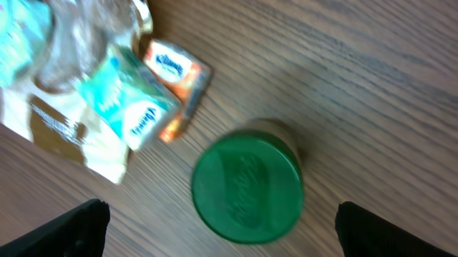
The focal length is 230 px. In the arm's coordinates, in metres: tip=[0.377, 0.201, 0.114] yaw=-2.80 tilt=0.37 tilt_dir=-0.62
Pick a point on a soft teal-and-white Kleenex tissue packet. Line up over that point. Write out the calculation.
Soft teal-and-white Kleenex tissue packet: pixel (127, 97)
Where the gripper would land: (240, 183)
Offset right in the image ≈ -0.090 m
Offset up in the image ≈ 0.047 m
Image right, in the arm's axes = (cos(yaw), sin(yaw)) = (cos(-2.80), sin(-2.80)) = (-0.942, -0.335)
Image up, in the arm's axes = (-sin(yaw), cos(yaw)) = (0.335, -0.942)
Move = offset right × image right + offset up × image up = -0.090 × (-0.942, -0.335) + 0.047 × (0.335, -0.942) = (0.101, -0.014) m
New position = tip + move = (0.377, 0.201) + (0.101, -0.014) = (0.478, 0.187) m
Distance to move = √(0.101² + (-0.014)²) = 0.102 m
Lined up before moving (within 0.02 m)? 0.102 ≥ 0.02, so no
